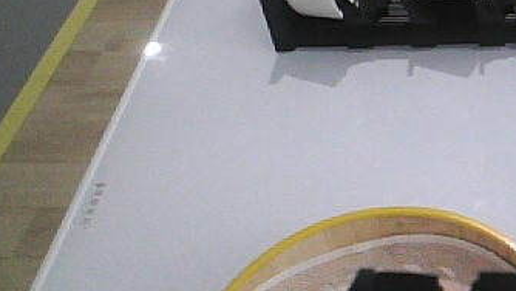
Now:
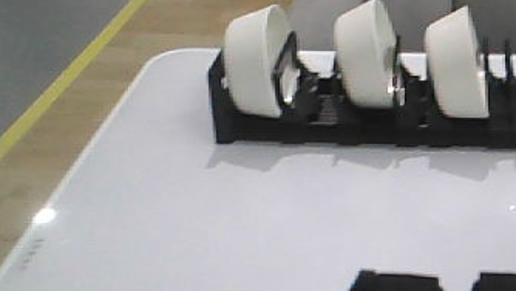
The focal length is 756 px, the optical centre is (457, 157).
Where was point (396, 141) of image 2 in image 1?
[478, 40]
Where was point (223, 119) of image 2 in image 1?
[279, 25]
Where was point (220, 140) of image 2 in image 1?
[279, 48]
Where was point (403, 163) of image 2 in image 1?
[489, 67]
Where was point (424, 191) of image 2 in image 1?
[513, 105]
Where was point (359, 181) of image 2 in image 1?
[437, 95]
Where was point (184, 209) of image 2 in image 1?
[246, 140]
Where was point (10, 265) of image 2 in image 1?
[68, 218]
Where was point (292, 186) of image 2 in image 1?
[362, 105]
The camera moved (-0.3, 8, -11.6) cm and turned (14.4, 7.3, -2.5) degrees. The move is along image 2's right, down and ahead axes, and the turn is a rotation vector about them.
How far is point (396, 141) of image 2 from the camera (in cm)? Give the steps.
Match in image 1: (478, 40)
Lens distortion: small
With the camera's turn undone = (478, 40) rotated by (-14.4, -7.3, 2.5) degrees = (382, 230)
Parallax in y = 230 − 141 = 89 px
Pixels from centre = 230 − 157 = 73 px
Depth = (focal length × move down − pixels from centre × move ahead) ÷ parallax = (756 × 8 − 73 × (-11.6)) ÷ 89 = (6048 − (-846.8)) ÷ 89 = 6894.8 ÷ 89 = 77.5 cm
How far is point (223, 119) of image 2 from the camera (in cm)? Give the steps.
Match in image 1: (279, 25)
Lens distortion: small
With the camera's turn undone = (279, 25) rotated by (-14.4, -7.3, 2.5) degrees = (178, 205)
Parallax in y = 205 − 119 = 86 px
Pixels from centre = 205 − 157 = 48 px
Depth = (focal length × move down − pixels from centre × move ahead) ÷ parallax = (756 × 8 − 48 × (-11.6)) ÷ 86 = (6048 − (-556.8)) ÷ 86 = 6604.8 ÷ 86 = 76.8 cm
